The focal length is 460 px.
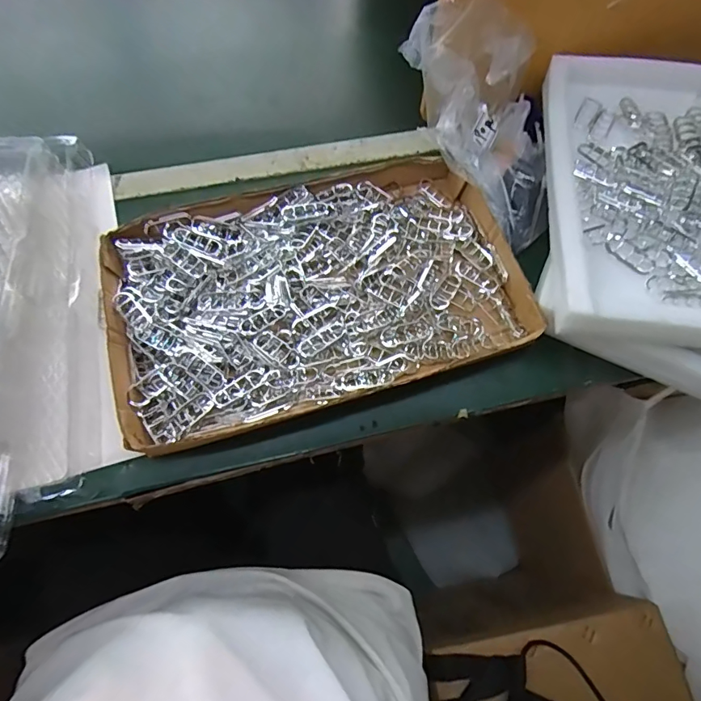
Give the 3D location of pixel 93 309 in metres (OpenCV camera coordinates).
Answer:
(-0.275, -0.044, 0.504)

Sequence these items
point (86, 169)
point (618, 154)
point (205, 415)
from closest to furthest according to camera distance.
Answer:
point (205, 415)
point (618, 154)
point (86, 169)

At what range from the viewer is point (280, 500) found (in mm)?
724

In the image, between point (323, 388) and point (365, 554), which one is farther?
point (365, 554)

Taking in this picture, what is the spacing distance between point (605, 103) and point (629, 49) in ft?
0.26

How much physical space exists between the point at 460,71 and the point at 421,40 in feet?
0.18

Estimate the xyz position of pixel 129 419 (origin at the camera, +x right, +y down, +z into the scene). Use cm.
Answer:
(-20.2, 6.3, 43.0)

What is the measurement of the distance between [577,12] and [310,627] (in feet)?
2.23

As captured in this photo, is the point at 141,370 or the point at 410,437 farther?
the point at 410,437

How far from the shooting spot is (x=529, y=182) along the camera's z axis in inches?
21.21

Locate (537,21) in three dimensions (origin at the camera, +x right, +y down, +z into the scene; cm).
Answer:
(20.2, -35.6, 49.7)

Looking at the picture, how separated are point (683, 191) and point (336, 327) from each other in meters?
0.38

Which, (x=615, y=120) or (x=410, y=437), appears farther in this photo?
(x=410, y=437)

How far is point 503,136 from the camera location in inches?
22.35

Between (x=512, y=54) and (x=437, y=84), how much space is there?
92mm

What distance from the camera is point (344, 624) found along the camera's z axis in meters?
0.46

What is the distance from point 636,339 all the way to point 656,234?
0.11 m

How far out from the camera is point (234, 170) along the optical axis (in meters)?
0.58

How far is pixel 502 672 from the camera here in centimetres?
55.2

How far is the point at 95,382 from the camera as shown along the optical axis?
1.572ft

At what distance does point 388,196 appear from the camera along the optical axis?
1.802ft

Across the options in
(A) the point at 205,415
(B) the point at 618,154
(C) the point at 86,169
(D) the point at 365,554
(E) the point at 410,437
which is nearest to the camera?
(A) the point at 205,415

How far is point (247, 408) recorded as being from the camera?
443 millimetres
